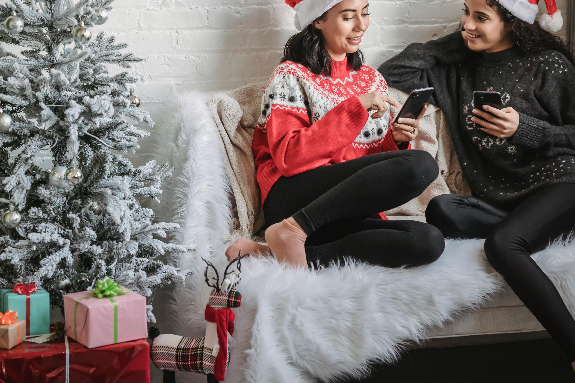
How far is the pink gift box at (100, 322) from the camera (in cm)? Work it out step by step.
Endpoints: (64, 318), (147, 318)
Physical size ≈ 21.4 cm
Apparent size = 147 - 64 = 83 px
Focal length ≈ 1450 px
Depth = focal length × physical size / apparent size = 1450 × 21.4 / 83 = 373.9 cm
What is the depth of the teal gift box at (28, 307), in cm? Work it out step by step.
Endpoints: (37, 286), (37, 334)
Physical size ≈ 12.6 cm
Apparent size = 334 - 286 = 48 px
Depth = focal length × physical size / apparent size = 1450 × 12.6 / 48 = 380.6 cm
